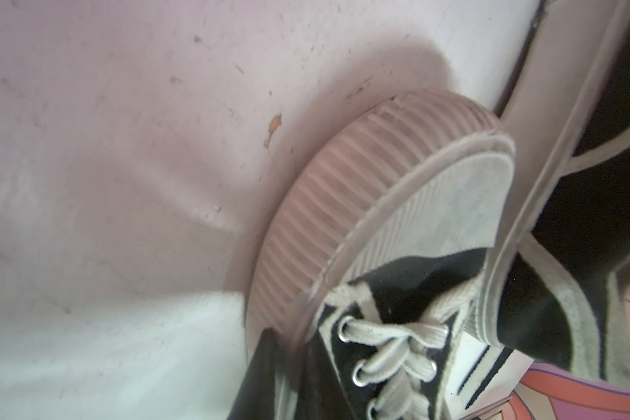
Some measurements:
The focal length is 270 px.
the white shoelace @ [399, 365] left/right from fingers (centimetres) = right 4.5
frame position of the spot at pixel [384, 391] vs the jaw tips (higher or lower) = lower
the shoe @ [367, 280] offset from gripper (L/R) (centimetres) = right 2.6
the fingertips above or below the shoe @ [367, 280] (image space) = below
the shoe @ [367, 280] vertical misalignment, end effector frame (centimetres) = up 2.5
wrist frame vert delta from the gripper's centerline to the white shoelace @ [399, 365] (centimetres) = down 1.7
